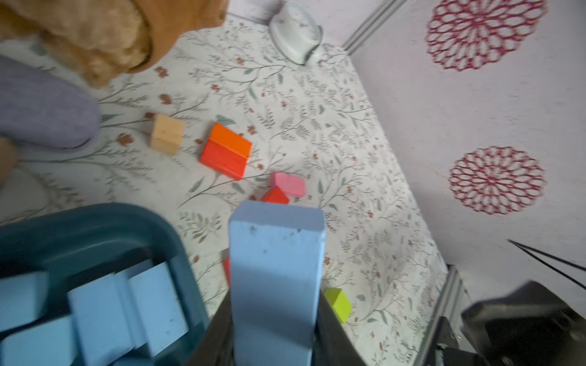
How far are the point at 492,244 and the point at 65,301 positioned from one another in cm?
84.6

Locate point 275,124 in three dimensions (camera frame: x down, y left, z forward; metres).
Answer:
(-0.091, 0.006, 0.354)

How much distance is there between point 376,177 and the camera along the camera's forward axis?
0.494m

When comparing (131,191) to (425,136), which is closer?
(131,191)

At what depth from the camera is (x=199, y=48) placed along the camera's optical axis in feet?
1.024

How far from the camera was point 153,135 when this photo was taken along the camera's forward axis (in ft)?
0.690

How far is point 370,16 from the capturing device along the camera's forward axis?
24.49 inches

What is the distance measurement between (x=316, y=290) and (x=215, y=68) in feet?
1.115

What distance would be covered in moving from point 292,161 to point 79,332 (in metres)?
0.296

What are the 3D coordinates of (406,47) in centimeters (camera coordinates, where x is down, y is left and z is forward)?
(-37.0, -37.7, 60.4)

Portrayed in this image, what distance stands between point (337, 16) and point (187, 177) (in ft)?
1.947

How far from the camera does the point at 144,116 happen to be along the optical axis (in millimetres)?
237

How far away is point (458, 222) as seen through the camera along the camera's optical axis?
23.37 inches

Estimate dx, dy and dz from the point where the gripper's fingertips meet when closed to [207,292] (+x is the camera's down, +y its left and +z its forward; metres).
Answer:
(0.061, 0.076, 0.123)

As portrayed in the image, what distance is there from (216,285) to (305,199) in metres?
0.178

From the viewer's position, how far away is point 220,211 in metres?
0.253

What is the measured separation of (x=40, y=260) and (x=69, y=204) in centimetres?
4.4

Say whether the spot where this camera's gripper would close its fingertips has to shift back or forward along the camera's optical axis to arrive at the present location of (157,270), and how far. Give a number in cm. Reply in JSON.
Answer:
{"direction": "forward", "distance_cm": 8.3}

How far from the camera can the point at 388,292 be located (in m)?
0.391

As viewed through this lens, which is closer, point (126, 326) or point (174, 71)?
point (126, 326)

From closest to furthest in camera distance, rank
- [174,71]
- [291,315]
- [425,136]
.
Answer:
[291,315]
[174,71]
[425,136]

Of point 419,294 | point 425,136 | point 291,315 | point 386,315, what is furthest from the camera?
point 425,136

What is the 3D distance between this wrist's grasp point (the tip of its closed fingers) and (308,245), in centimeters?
5.0

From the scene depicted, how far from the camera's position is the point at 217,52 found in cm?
33.1

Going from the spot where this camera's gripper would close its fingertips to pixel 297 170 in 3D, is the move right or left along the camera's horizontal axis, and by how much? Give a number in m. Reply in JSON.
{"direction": "right", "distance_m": 0.030}

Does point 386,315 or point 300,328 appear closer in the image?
point 300,328

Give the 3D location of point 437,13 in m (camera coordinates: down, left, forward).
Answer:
(-0.413, -0.418, 0.539)
